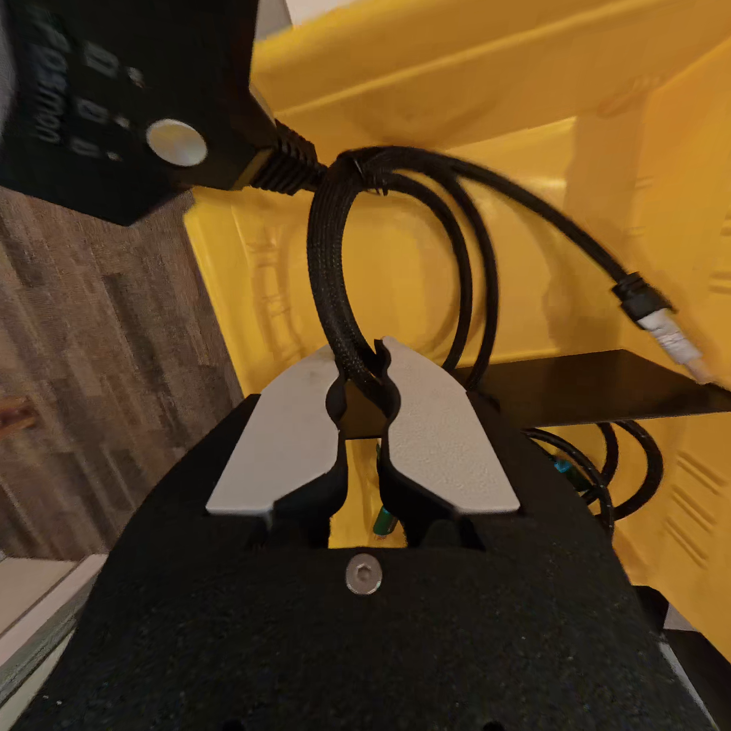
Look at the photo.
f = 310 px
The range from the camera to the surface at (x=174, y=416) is 174.3cm.
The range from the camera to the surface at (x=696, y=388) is 13.9cm.
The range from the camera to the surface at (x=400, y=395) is 9.5cm.
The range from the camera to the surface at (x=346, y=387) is 20.4cm.
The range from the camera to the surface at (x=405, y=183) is 15.5cm.
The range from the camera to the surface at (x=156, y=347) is 159.5cm.
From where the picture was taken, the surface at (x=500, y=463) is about 7.3cm away.
